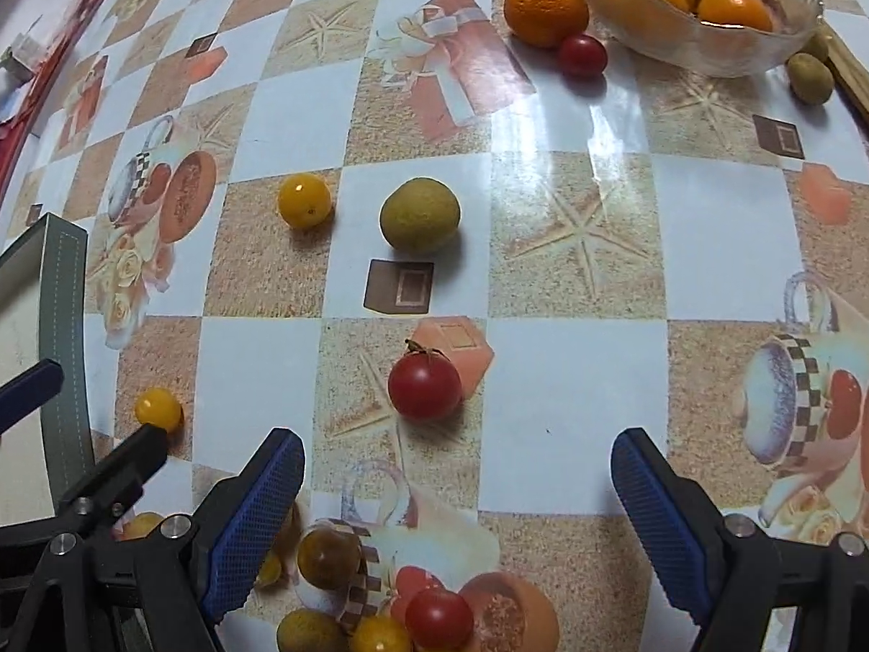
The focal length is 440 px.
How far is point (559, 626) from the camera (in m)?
0.12
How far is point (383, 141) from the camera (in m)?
0.18
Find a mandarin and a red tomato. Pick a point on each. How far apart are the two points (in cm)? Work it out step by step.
Mandarin: pixel (546, 11), depth ≈ 14.8 cm
Red tomato: pixel (425, 387), depth ≈ 13.3 cm
Difference in the image plane ≈ 15.5 cm
Depth difference = 14.8 − 13.3 = 1.5 cm
Distance = √(difference in the image plane² + depth difference²) = √(15.5² + 1.5²) = 15.6 cm
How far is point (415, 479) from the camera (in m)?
0.15
